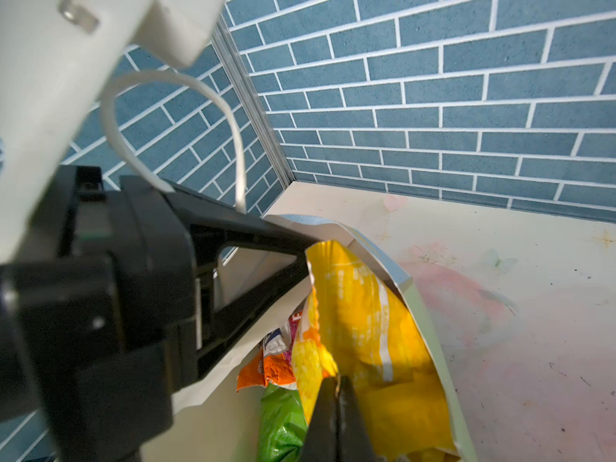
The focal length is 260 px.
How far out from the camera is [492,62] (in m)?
0.340

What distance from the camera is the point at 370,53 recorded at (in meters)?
0.432

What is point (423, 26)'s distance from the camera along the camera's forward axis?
364 millimetres

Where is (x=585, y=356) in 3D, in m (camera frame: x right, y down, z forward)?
(0.329, 0.139, 0.270)

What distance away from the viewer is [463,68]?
365 mm

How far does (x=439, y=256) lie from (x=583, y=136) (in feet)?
0.808

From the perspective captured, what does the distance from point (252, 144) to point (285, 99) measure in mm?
146

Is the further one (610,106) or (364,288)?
(610,106)

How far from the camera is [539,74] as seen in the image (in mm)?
319

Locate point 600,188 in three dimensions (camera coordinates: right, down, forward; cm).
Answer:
(44.5, -6.1, 35.4)

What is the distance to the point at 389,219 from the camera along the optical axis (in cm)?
52.5

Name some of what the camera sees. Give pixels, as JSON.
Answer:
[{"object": "paper bag", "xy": [426, 320]}]

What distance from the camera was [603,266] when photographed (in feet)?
1.057

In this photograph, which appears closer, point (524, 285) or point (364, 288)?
point (364, 288)

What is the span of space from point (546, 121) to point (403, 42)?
0.763 ft

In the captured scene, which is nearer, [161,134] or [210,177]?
[161,134]

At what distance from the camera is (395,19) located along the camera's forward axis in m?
0.379

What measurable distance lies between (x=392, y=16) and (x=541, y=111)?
0.247m
